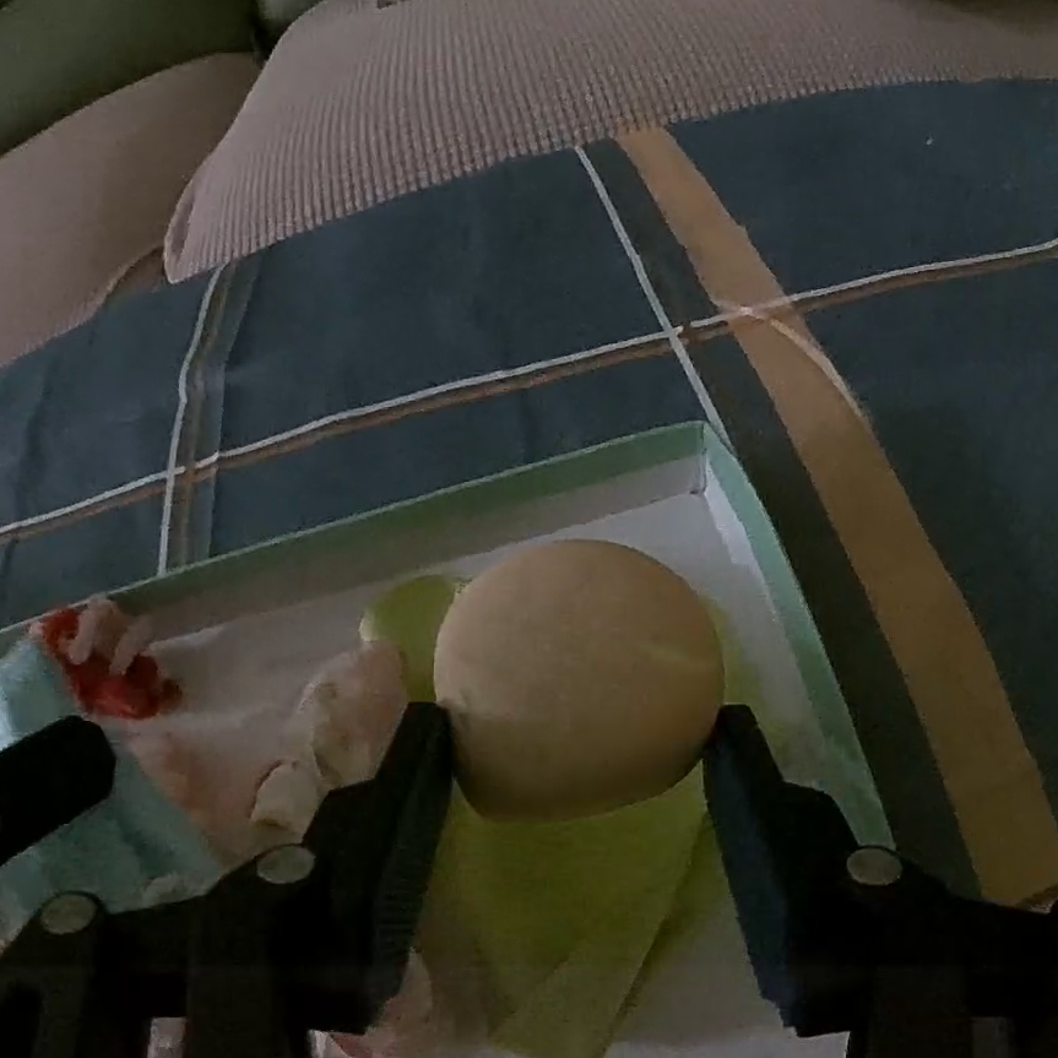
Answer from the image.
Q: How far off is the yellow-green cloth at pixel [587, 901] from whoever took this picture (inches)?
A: 6.0 inches
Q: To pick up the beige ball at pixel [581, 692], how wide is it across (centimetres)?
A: 4.4 centimetres
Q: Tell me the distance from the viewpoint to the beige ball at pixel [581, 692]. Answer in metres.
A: 0.112 metres
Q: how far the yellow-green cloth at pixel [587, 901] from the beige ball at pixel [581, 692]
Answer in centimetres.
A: 7.0 centimetres
